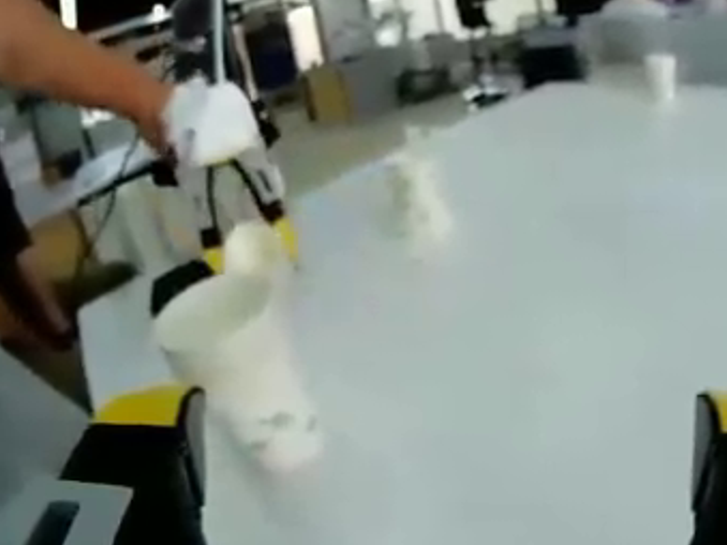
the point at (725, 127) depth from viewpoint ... 51 cm
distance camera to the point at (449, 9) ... 504 cm
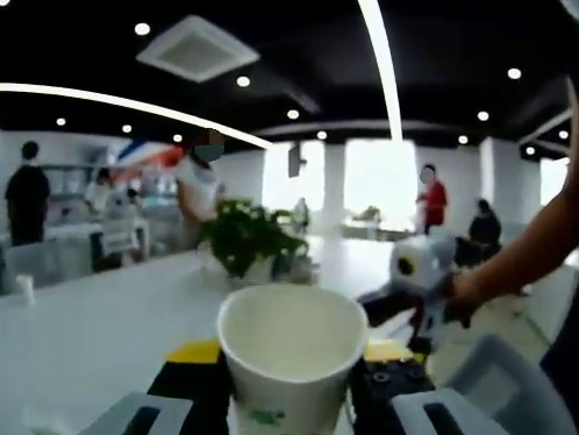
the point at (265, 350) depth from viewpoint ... 12 cm
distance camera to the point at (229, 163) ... 653 cm
